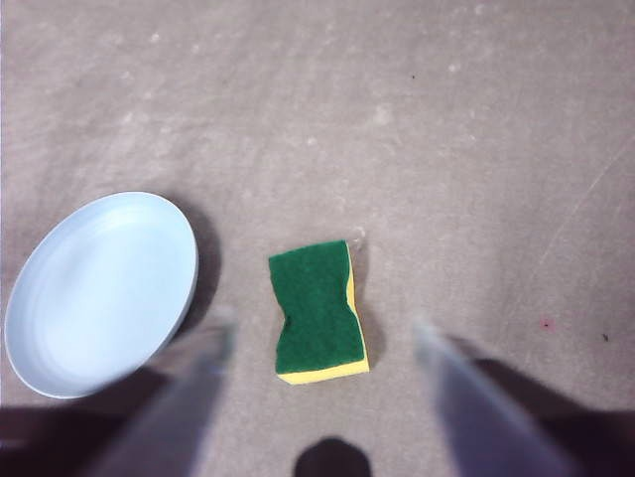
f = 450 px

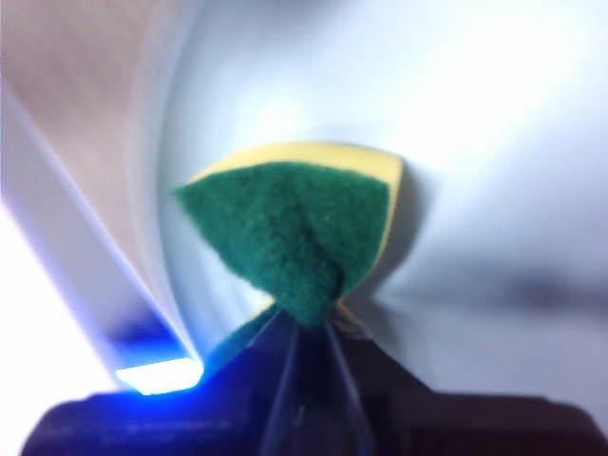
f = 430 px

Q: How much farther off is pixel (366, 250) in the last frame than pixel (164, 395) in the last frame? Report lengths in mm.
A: 77
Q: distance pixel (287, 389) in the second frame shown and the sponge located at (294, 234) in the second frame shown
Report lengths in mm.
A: 48
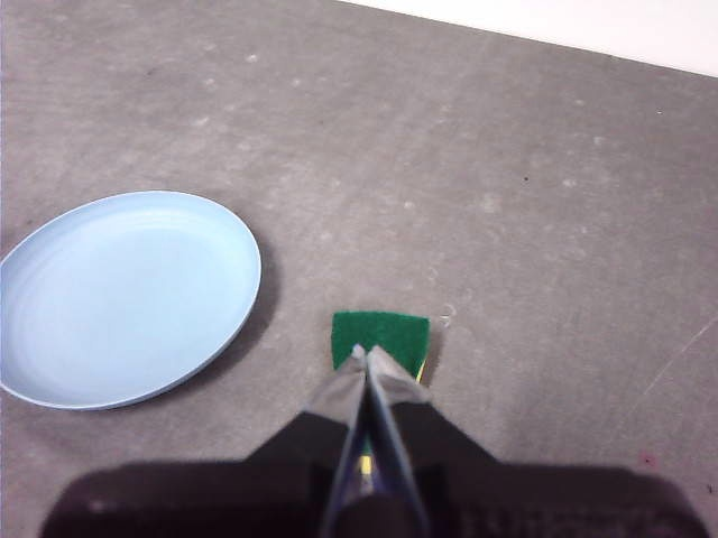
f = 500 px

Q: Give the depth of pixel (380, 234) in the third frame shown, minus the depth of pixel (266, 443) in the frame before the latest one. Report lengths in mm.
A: 381
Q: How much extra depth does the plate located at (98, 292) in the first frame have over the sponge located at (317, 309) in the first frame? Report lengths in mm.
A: 98
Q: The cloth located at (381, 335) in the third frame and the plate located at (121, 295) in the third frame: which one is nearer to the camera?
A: cloth
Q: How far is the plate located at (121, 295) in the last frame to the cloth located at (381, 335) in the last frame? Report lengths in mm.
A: 211
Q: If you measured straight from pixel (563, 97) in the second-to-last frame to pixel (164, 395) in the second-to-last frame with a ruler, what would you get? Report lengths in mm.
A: 153
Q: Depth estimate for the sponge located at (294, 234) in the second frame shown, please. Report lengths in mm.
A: 126
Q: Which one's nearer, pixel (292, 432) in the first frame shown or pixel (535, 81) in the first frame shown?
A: pixel (292, 432) in the first frame shown
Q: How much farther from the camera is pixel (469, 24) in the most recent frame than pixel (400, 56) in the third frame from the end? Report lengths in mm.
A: 232
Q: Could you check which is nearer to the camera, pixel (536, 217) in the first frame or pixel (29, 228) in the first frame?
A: pixel (536, 217) in the first frame
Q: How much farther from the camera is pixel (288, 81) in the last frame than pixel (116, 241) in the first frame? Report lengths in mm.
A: 151
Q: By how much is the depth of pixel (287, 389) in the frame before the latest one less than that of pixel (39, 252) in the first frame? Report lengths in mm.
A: 372
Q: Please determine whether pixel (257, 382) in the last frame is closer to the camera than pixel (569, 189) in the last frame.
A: Yes.
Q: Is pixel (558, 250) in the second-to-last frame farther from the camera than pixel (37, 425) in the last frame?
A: No.
